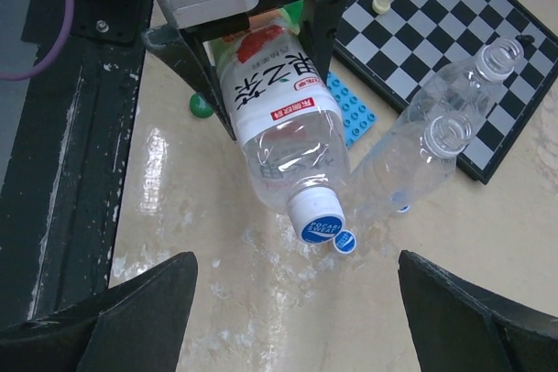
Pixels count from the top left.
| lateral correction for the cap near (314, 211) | Right by 0.9 cm. |
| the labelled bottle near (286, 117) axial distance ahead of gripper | 10.0 cm. |
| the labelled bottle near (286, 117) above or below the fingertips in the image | Above. |
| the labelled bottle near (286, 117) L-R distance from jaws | Left by 0.7 cm. |
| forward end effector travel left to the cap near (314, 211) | 4.8 cm. |
